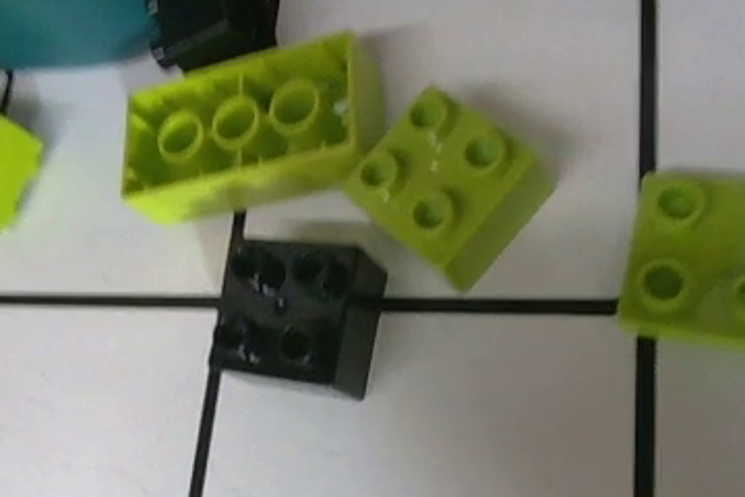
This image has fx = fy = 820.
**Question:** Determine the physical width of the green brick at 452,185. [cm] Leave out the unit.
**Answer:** 3.5

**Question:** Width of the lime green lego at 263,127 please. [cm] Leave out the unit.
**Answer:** 3.6

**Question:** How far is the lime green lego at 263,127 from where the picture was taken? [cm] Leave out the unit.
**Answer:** 19.7

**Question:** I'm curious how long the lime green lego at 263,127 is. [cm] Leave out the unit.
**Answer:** 6.7

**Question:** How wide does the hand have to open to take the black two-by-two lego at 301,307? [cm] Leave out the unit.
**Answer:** 3.5

